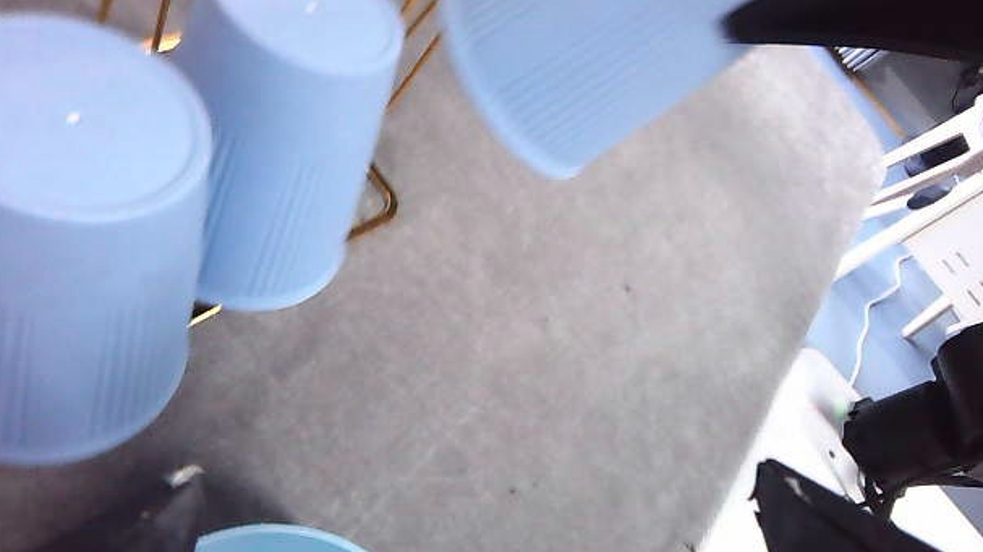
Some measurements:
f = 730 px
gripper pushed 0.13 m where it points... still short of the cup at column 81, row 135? No
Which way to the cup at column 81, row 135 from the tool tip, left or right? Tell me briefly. left
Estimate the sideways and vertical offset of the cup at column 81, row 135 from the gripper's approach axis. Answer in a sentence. It's 0.085 m to the left and 0.051 m up in the gripper's frame.
